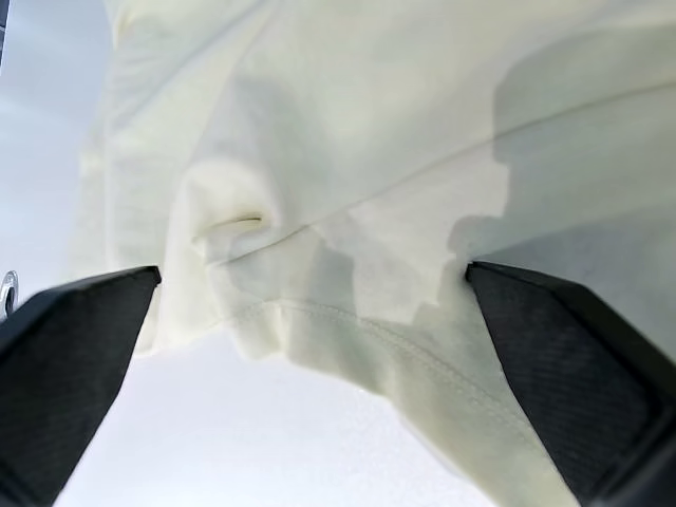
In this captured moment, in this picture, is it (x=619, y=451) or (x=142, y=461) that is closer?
(x=619, y=451)

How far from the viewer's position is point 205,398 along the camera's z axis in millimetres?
157

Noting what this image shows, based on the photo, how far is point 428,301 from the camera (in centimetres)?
9.8

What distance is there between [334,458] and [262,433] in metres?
0.034

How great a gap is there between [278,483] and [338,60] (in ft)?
0.524

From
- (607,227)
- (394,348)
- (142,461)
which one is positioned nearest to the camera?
(607,227)

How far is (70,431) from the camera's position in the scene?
2.45 inches

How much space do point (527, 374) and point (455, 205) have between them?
1.90 inches

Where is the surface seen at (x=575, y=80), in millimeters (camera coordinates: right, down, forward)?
(55, -43, 73)

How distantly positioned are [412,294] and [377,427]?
4.6 centimetres

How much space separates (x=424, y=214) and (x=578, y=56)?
4.9cm

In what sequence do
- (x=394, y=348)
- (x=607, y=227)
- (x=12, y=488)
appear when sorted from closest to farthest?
1. (x=12, y=488)
2. (x=607, y=227)
3. (x=394, y=348)

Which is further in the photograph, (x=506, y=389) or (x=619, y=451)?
(x=506, y=389)

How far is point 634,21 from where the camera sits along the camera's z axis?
68mm

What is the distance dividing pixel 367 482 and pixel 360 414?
0.032m

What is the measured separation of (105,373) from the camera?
0.073m

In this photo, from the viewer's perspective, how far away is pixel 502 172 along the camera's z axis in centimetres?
8.7

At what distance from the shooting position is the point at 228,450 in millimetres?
146

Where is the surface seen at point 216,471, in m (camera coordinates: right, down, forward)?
(-0.055, 0.095, 0.148)

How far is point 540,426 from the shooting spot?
68 mm

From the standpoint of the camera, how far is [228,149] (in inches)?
4.86

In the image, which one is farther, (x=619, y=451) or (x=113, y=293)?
(x=113, y=293)

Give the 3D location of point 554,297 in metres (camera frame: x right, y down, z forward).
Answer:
(0.043, 0.006, 0.062)
